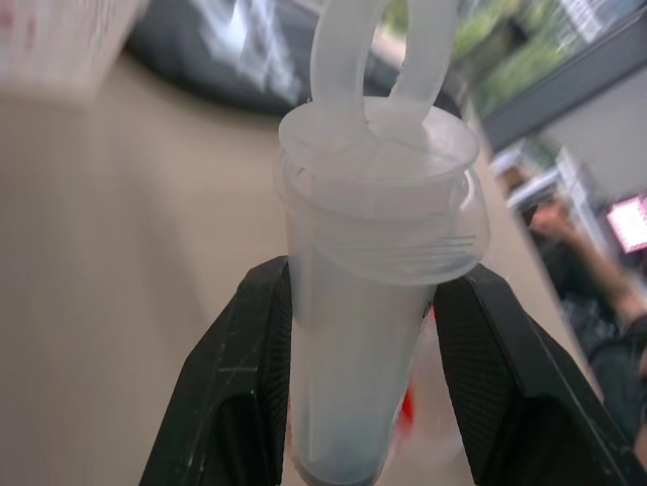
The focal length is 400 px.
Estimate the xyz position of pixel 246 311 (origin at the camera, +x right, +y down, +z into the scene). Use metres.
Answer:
(-0.014, 0.012, 0.072)

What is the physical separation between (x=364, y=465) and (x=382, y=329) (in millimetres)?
48

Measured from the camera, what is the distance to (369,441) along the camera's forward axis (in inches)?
4.11

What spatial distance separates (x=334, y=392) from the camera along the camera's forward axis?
9.8 centimetres

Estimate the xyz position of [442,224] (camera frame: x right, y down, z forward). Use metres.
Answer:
(0.022, -0.004, 0.075)

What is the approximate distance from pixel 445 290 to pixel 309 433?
5.3 cm

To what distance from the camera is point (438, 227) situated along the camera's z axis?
0.07 metres

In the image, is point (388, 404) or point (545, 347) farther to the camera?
point (388, 404)

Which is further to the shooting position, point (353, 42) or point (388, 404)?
point (388, 404)

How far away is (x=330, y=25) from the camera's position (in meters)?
0.07

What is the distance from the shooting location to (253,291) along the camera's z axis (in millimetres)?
78

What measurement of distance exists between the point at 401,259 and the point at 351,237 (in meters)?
0.01

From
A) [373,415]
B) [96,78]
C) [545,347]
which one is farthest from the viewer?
[96,78]

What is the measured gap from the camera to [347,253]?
0.242ft

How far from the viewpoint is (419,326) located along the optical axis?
0.09 meters

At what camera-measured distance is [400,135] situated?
78 millimetres

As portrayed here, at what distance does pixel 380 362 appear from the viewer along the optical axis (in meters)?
0.09

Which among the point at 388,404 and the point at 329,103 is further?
the point at 388,404

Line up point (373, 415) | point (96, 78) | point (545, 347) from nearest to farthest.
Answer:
point (545, 347) < point (373, 415) < point (96, 78)

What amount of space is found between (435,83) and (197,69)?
0.29 m

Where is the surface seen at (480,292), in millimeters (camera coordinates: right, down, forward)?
(29, 9, 75)

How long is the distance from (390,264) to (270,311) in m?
0.02
